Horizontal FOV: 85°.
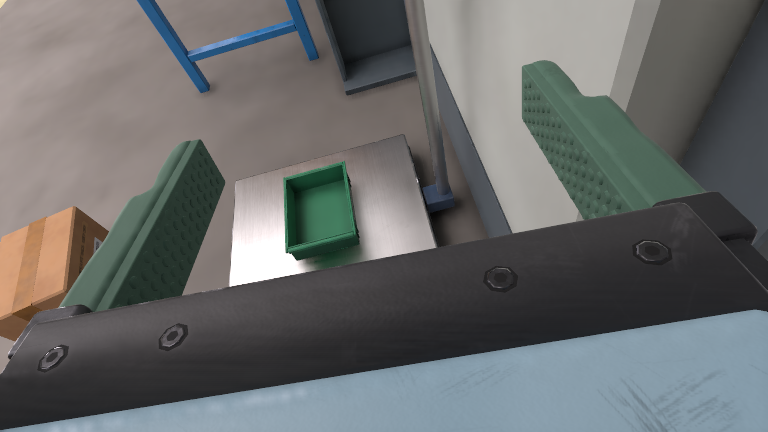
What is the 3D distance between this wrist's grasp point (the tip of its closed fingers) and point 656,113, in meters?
0.298

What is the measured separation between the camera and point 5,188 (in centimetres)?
160.6

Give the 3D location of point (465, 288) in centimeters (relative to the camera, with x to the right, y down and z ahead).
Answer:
(1.2, 1.0, 6.0)

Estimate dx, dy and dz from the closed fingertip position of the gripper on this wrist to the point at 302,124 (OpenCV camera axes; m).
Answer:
(-0.272, -0.283, 1.305)

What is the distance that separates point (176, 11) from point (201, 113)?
0.970 m

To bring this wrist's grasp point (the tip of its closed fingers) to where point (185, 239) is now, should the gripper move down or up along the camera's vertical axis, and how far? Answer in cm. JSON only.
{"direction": "down", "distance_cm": 3.8}

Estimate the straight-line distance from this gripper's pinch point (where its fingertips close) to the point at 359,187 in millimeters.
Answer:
978

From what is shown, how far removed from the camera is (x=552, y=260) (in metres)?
0.061

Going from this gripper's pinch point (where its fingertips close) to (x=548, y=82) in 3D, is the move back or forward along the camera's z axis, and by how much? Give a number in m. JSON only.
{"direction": "back", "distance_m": 0.024}

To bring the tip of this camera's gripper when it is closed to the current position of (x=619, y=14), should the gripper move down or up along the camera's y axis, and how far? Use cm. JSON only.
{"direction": "up", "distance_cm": 10.6}

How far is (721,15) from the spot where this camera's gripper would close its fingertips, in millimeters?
279

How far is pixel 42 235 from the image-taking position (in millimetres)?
1158

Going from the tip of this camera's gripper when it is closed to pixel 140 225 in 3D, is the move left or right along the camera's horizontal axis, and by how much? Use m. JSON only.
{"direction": "left", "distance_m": 0.058}

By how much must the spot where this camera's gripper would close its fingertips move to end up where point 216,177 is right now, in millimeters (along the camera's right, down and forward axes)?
(-53, 17, 4)

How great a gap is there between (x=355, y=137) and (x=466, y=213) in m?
0.469

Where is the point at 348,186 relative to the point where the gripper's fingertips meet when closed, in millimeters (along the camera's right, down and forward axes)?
(-81, -42, 905)

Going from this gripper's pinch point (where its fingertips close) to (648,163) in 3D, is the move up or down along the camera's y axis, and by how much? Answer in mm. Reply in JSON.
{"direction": "down", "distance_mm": 20}

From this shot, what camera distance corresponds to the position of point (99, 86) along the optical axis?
1913 millimetres

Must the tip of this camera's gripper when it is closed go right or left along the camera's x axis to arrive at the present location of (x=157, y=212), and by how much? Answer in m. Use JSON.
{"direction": "left", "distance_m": 0.055}

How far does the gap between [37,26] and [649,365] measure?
3.398 meters
